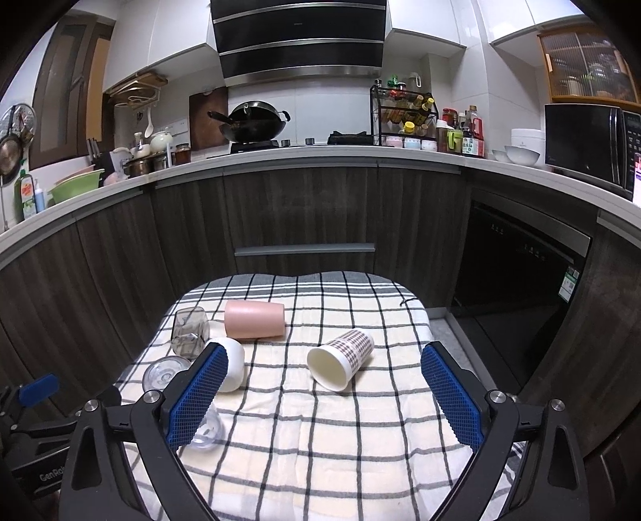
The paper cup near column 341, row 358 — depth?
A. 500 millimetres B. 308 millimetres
B
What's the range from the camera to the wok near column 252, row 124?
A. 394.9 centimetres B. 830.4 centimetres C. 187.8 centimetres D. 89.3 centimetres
D
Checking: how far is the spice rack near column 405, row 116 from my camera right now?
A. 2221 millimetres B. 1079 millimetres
B
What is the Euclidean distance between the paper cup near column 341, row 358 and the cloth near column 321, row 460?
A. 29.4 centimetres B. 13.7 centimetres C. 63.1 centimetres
B
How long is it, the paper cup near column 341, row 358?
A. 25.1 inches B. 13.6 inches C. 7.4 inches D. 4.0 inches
D
